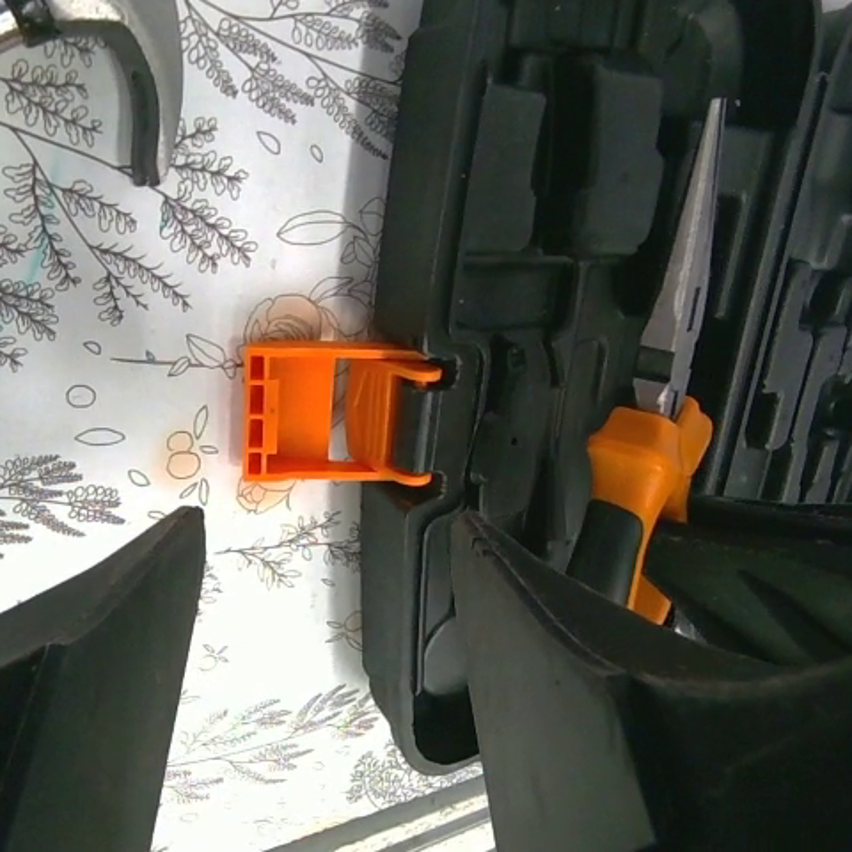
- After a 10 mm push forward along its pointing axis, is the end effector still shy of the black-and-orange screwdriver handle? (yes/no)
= yes
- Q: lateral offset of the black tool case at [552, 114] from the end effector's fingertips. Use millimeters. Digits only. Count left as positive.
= -60
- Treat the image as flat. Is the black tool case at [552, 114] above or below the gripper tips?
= above
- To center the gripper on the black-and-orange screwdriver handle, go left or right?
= right
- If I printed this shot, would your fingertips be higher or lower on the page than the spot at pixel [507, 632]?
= higher
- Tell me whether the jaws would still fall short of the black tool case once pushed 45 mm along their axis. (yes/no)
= yes
